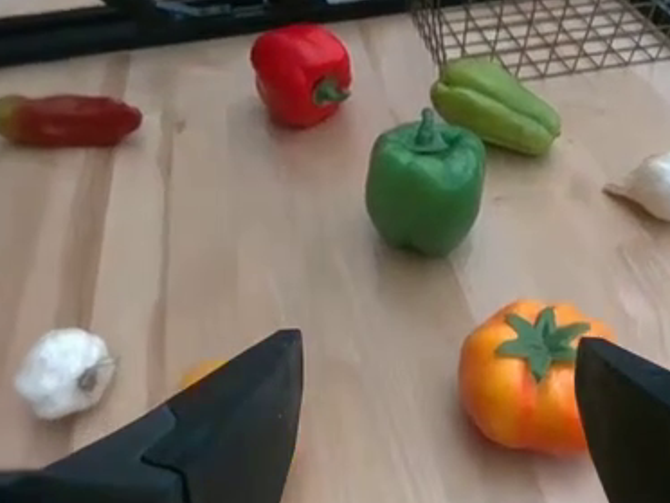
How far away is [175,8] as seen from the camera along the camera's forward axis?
2.051ft

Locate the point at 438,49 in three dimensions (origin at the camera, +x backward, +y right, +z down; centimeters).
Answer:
(-57.3, 10.3, -20.0)

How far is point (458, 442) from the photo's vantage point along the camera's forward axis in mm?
301

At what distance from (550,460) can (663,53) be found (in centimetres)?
44.6

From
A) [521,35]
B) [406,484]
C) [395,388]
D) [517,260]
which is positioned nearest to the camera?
[406,484]

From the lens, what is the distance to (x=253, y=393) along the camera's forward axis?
78 millimetres

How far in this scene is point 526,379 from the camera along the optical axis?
0.26m

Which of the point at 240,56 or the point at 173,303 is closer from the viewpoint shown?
the point at 173,303

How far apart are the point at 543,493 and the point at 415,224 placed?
0.543 feet

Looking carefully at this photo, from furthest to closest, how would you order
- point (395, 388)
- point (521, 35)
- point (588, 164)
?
point (521, 35) > point (588, 164) > point (395, 388)

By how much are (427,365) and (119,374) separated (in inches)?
7.09

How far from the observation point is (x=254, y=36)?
0.63 metres

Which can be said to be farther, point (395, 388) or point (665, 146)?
point (665, 146)

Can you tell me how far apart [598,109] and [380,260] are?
256mm

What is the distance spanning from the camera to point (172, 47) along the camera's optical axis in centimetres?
62.6

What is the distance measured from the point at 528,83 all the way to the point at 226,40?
0.32m

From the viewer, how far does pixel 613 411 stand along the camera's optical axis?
87mm

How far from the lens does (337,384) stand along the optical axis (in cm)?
33.3

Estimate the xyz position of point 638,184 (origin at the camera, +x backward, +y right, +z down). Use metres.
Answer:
(-0.388, 0.212, -0.047)

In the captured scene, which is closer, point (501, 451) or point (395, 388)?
point (501, 451)

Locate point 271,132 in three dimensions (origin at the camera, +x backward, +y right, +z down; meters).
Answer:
(-0.506, -0.053, -0.101)

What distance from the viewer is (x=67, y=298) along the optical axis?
0.40 meters

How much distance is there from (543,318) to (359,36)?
1.391ft
